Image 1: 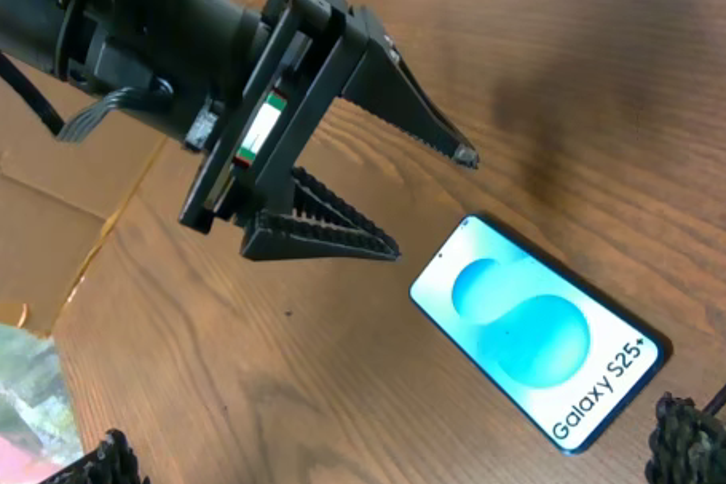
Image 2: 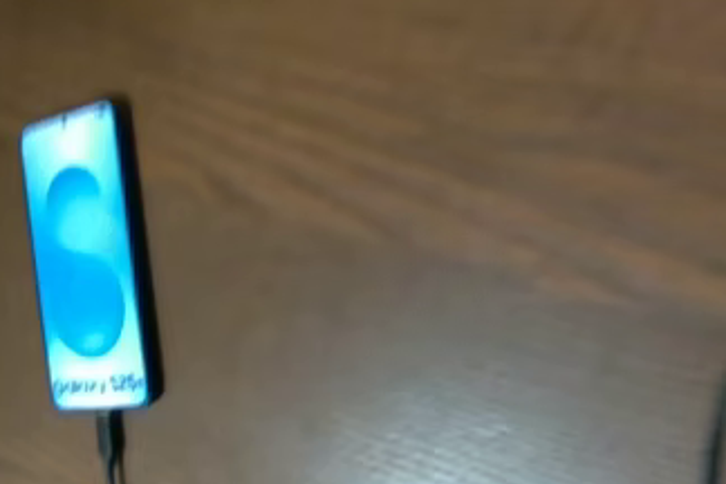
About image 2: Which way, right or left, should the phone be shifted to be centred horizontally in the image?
right
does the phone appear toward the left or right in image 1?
right
